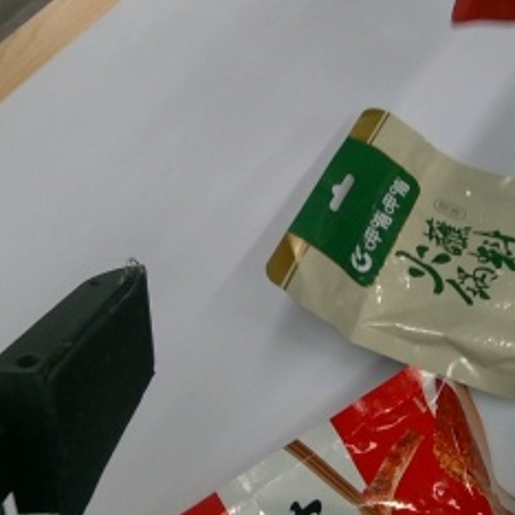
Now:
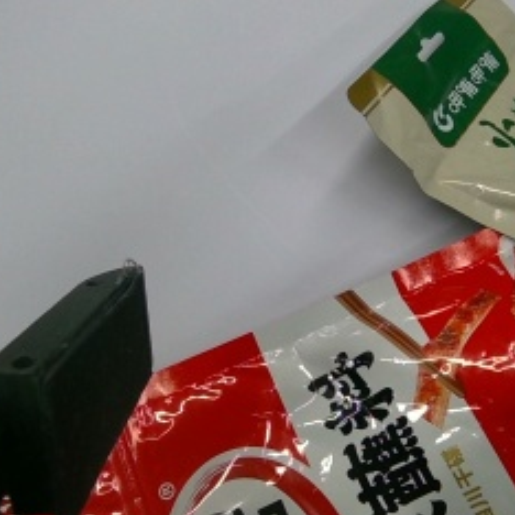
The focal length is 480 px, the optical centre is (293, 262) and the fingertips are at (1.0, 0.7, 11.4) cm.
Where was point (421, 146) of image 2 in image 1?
[342, 296]
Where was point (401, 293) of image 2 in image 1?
[341, 437]
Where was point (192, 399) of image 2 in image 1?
out of view
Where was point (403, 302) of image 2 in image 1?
[343, 446]
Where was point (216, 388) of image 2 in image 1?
out of view
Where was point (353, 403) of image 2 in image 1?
out of view
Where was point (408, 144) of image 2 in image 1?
[328, 299]
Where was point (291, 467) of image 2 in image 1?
out of view
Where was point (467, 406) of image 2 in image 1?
out of view
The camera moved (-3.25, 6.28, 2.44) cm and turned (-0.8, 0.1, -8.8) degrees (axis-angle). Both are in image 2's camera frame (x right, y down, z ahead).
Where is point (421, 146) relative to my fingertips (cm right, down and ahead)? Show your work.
Same point in image 1: (342, 296)
Lens distortion: small
Corrected for the turn = (342, 296) rotated by (0.8, -0.1, 8.8) degrees = (336, 296)
Shift in y = 296 - 146 = 150 px
Pixels from centre = 296 - 262 = 34 px
Depth = (focal length * move down - pixels from centre * move ahead) / shift = (480 * 6.28 - 34 * 2.44) / 150 = (3014.4 - 82.96) / 150 = 2931.44 / 150 = 19.5 cm
Right of the camera = (x - centre x) * depth / focal length = (421 - 293) * 19.5 / 480 = 5.2 cm
Down from the camera = (y - centre y) * depth / focal length = (146 - 262) * 19.5 / 480 = -4.7 cm
From the fingertips = (right, down, depth) - fingertips = (5.2, -4.7, 19.5) - (1.0, 0.7, 11.4) = (4.2, -5.4, 8.1) cm
Between the fingers? no
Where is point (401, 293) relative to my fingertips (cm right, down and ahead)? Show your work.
Same point in image 1: (341, 437)
Lens distortion: small
Corrected for the turn = (341, 437) rotated by (0.8, -0.1, 8.8) degrees = (313, 435)
Shift in y = 435 - 293 = 142 px
Pixels from centre = 435 - 262 = 173 px
Depth = (focal length * move down - pixels from centre * move ahead) / shift = (480 * 6.28 - 173 * 2.44) / 142 = (3014.4 - 422.12) / 142 = 2592.28 / 142 = 18.3 cm
Right of the camera = (x - centre x) * depth / focal length = (401 - 293) * 18.3 / 480 = 4.1 cm
Down from the camera = (y - centre y) * depth / focal length = (293 - 262) * 18.3 / 480 = 1.2 cm
From the fingertips = (right, down, depth) - fingertips = (4.1, 1.2, 18.3) - (1.0, 0.7, 11.4) = (3.1, 0.5, 6.9) cm
Between the fingers? no
